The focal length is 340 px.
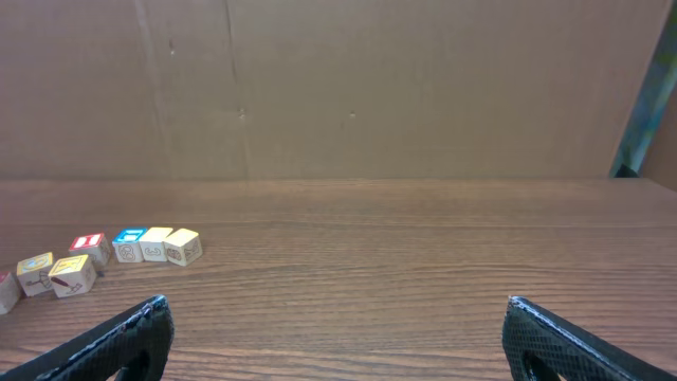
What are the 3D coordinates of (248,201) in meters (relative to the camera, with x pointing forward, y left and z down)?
(0.553, 0.141, 0.020)

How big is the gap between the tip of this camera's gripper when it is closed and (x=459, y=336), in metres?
0.26

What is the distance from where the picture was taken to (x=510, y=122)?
577 millimetres

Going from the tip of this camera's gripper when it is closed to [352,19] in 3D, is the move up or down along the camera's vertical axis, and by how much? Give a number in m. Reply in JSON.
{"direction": "up", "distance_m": 0.290}

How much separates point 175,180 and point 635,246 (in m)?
0.71

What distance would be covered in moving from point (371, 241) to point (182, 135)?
39.1 centimetres

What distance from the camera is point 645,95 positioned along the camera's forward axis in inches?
21.64

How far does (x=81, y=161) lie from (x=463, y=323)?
0.70 metres

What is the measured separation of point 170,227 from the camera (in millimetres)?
489

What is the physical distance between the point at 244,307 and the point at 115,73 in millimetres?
467

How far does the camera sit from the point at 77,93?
581 millimetres

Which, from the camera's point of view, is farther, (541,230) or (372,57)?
(372,57)

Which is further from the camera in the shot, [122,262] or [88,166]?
[88,166]

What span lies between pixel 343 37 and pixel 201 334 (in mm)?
445

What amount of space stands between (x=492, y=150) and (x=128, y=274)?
1.900 feet

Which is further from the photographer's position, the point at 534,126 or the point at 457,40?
the point at 534,126

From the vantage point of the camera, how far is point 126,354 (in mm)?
75

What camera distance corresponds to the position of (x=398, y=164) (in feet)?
2.02

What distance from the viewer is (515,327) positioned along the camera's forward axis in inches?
3.49

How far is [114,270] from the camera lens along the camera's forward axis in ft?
1.32

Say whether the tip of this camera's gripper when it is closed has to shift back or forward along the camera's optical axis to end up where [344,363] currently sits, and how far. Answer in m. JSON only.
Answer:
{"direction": "forward", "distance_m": 0.191}

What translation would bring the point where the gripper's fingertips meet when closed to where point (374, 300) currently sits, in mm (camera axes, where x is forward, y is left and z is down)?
(257, -41, 79)

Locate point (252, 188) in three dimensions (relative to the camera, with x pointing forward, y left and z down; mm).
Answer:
(599, 145, 0)

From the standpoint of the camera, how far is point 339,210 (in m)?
0.53

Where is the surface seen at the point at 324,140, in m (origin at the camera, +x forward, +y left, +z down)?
(0.601, 0.020, -0.085)

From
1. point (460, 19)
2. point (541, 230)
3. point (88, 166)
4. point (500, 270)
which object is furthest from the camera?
point (88, 166)

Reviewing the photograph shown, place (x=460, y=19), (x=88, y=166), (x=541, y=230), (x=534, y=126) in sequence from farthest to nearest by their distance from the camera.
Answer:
(x=88, y=166)
(x=534, y=126)
(x=460, y=19)
(x=541, y=230)
